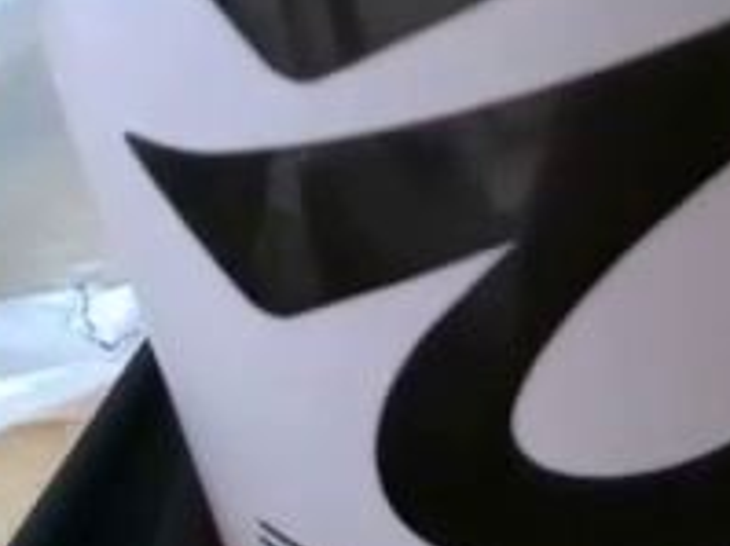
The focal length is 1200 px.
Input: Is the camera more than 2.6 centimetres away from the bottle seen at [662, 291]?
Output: yes
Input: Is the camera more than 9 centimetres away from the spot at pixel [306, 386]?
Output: no
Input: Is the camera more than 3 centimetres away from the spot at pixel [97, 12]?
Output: yes
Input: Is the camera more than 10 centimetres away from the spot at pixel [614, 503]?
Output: no
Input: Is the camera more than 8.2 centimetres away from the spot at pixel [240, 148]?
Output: no
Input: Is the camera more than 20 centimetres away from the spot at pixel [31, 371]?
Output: yes
